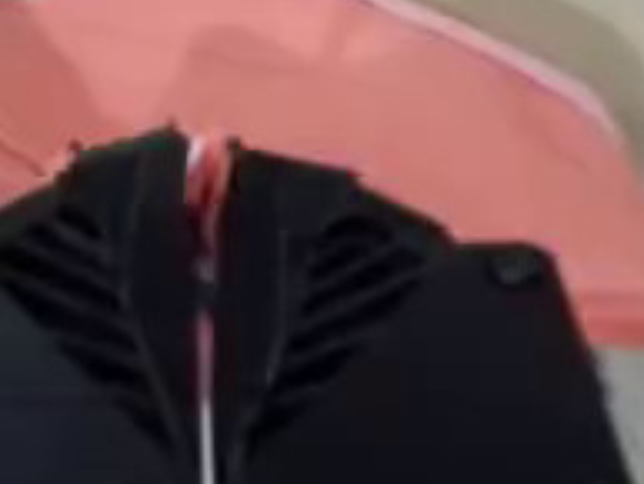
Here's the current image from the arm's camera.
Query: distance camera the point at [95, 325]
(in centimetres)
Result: 14.2cm
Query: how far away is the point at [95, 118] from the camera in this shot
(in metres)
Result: 0.248m
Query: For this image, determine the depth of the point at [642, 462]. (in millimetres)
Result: 340mm
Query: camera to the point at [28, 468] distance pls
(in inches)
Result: 4.7in
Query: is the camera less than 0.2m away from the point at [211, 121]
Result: no
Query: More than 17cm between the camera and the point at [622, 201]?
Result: yes
